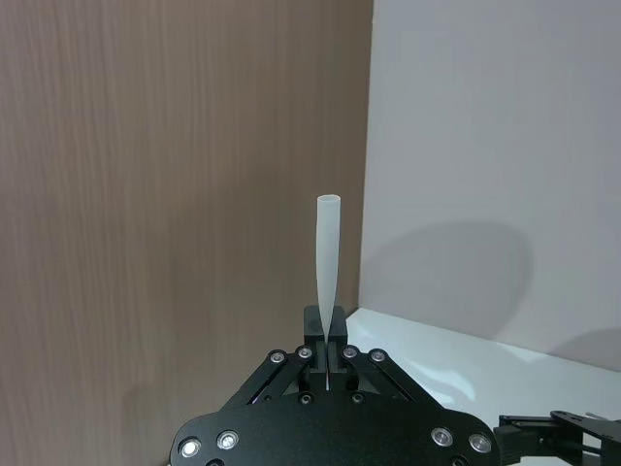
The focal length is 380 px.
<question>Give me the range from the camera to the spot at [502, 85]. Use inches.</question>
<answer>25.8 inches</answer>
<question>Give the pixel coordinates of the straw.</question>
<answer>[329, 263]</answer>
